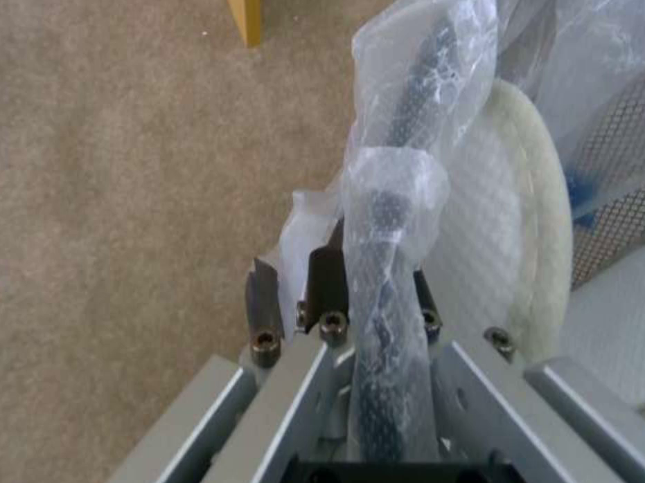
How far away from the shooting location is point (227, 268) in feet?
1.336

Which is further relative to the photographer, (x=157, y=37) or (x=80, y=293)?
(x=157, y=37)

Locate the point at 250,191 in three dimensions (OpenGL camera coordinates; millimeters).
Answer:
(-95, 50, -447)

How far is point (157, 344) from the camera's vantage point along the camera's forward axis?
0.368 metres

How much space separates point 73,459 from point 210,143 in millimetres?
309

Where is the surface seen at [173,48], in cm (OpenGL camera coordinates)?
(-22.8, 22.3, -51.7)

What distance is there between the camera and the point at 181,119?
47.3cm

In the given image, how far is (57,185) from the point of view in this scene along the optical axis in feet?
1.370

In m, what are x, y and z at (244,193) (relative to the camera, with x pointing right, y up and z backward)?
(-0.102, 0.048, -0.445)

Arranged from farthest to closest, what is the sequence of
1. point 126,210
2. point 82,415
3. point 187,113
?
point 187,113 > point 126,210 > point 82,415

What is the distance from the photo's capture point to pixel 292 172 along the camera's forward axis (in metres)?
0.465

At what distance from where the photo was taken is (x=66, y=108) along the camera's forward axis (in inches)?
18.00

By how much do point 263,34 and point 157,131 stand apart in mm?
209

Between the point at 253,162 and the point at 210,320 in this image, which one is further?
the point at 253,162

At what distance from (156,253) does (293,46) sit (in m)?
0.325

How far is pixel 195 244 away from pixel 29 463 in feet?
0.723

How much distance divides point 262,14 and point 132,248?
357mm

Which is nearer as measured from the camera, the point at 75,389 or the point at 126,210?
the point at 75,389

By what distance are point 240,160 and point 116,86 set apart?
0.659 ft

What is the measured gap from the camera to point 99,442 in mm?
331

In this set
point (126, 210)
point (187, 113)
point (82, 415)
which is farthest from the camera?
point (187, 113)

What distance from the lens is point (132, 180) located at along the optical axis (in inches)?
17.01

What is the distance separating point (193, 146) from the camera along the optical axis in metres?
0.461
